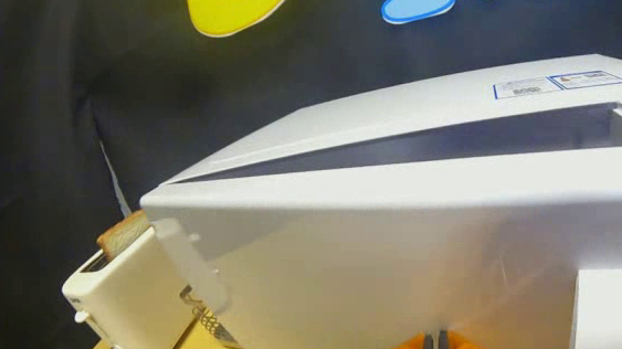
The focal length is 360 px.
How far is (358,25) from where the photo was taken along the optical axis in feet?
1.69

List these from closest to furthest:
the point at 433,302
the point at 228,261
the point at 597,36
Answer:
the point at 433,302, the point at 228,261, the point at 597,36

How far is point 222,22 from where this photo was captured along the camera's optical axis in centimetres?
61.7

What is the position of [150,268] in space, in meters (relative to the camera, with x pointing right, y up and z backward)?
(-0.238, -0.140, -0.462)

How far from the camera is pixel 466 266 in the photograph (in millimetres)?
110

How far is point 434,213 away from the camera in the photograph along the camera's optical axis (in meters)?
0.11

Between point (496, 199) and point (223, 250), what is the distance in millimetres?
153

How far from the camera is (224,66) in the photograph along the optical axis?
0.65m

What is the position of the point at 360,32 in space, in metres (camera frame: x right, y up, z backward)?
(0.061, 0.250, -0.519)

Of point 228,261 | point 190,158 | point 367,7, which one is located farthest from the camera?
point 190,158

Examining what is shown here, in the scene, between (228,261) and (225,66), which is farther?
(225,66)

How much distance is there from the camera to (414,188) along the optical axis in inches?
4.42

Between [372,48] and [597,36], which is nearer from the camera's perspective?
[597,36]

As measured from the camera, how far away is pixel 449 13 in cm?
44.4

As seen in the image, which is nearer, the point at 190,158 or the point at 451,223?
the point at 451,223

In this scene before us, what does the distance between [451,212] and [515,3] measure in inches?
18.09

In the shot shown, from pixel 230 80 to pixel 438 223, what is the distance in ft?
2.03

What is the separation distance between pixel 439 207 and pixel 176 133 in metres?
0.73

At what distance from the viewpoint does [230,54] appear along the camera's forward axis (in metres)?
0.63

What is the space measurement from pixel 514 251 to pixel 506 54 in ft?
1.45

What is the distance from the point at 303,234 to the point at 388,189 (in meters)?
0.05

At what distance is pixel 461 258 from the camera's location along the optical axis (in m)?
0.11

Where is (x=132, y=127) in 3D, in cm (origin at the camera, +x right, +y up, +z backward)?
(-44.9, 13.0, -79.9)
